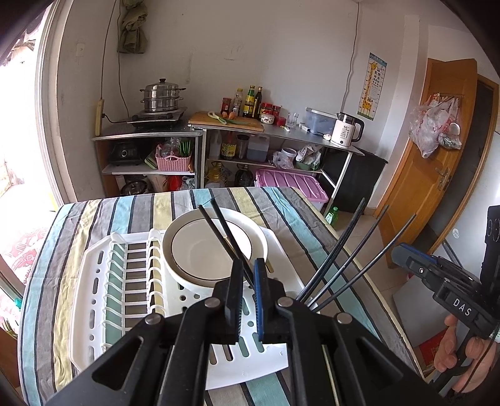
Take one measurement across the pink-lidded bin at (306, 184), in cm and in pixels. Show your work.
Physical span: about 59.7 cm
Edge pixels: (256, 170), (327, 198)
Span in pixels = sqrt((327 - 256)^2 + (198 - 170)^2) = 76 px
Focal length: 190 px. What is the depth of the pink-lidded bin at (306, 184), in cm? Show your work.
Depth = focal length * physical span / span in pixels = 190 * 59.7 / 76 = 149.2 cm
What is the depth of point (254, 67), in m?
1.128
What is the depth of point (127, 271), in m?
0.277
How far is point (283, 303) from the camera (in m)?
0.077
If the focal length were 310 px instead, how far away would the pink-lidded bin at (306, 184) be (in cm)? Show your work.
Depth = focal length * physical span / span in pixels = 310 * 59.7 / 76 = 243.5 cm
